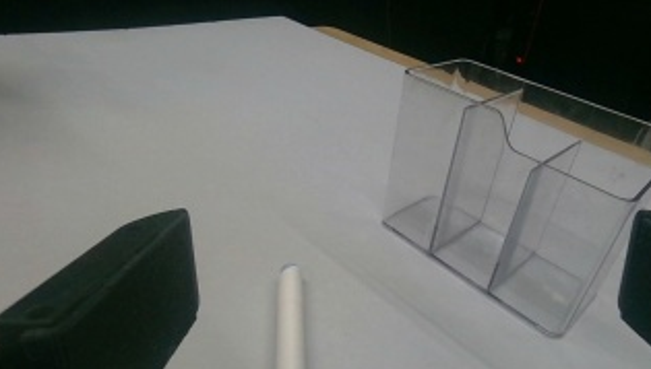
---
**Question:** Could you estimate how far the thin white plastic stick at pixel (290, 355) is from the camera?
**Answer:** 19.0 cm

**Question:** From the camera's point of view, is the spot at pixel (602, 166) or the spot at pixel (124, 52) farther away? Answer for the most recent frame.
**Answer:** the spot at pixel (124, 52)

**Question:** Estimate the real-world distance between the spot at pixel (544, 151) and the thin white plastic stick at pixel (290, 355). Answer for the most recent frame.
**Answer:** 17.6 cm

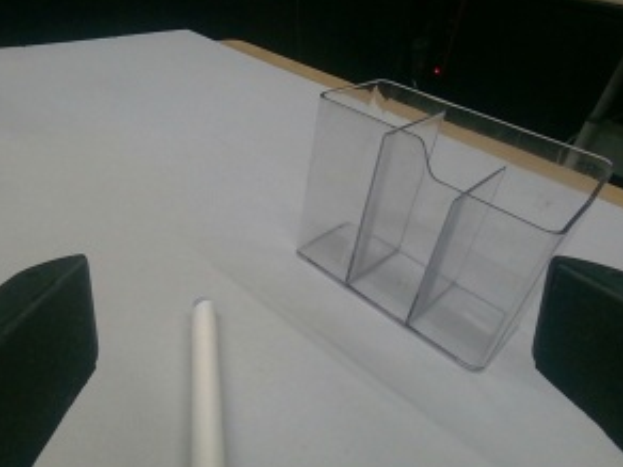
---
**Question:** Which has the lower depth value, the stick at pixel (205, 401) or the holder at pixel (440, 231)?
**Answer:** the stick

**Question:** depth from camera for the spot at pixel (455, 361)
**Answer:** 23.9 cm

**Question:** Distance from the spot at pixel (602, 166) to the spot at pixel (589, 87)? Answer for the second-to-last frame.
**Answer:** 192.6 cm

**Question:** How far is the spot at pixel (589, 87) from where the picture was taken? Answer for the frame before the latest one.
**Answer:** 183.3 cm

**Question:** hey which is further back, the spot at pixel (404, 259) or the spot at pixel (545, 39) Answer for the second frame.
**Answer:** the spot at pixel (545, 39)

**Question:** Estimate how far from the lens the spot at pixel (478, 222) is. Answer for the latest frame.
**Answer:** 20.2 cm

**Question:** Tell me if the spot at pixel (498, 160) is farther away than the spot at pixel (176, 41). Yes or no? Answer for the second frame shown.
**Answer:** no

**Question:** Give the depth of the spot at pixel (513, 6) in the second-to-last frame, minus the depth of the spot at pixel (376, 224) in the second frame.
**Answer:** 173.9 cm

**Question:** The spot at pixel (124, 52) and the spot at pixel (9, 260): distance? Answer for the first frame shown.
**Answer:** 36.0 cm

